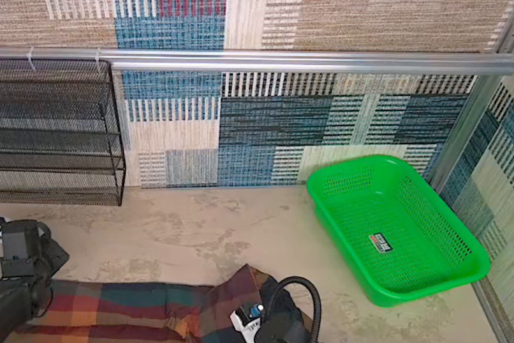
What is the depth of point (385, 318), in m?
1.002
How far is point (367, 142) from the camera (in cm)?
118.3
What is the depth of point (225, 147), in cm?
118.4
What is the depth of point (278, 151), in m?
1.199
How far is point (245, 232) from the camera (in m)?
1.156
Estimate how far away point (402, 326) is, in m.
0.986
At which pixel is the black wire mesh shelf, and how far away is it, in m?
(62, 142), 1.161 m
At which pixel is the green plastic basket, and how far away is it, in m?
(398, 243), 1.116 m
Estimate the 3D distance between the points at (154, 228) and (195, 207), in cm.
12.2
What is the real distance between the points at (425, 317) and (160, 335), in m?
0.549
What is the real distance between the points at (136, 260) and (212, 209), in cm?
23.4
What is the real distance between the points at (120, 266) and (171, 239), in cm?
13.9
